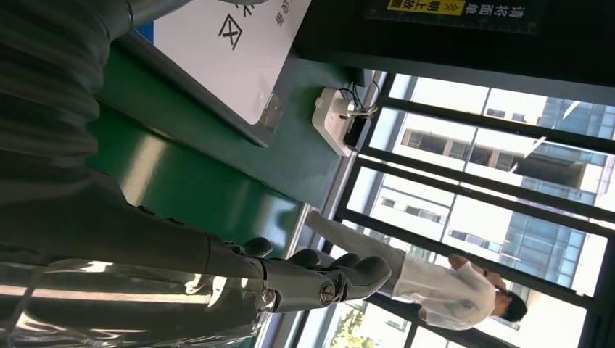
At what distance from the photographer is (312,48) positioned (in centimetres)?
47.2

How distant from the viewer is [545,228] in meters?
2.45

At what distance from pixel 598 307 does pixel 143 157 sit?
307.7 cm

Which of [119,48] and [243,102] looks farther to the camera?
[243,102]

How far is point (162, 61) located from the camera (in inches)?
11.18

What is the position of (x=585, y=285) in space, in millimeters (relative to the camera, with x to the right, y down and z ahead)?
(2040, 786, 2265)

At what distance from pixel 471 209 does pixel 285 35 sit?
2732 millimetres

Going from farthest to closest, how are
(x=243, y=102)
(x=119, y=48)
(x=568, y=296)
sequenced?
(x=568, y=296)
(x=243, y=102)
(x=119, y=48)

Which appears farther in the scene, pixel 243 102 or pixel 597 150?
pixel 597 150

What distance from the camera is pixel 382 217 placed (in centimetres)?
297.9

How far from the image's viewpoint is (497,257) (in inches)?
99.73

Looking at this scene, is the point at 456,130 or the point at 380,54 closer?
the point at 380,54

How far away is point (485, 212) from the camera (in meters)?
2.65

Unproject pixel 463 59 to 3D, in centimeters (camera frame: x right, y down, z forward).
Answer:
(19.0, -14.3, 37.7)

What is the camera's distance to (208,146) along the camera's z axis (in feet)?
1.34

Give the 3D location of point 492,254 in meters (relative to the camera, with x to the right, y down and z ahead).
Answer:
(1.525, 0.633, 2.551)

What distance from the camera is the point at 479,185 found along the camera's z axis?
8.910ft

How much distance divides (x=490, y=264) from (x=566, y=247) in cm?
53.9

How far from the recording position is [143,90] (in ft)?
1.00

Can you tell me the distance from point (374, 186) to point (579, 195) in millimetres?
1601

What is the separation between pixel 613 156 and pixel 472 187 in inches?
39.29

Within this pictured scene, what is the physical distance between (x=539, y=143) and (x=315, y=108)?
9.069 ft

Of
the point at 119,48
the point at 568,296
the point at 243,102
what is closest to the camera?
the point at 119,48
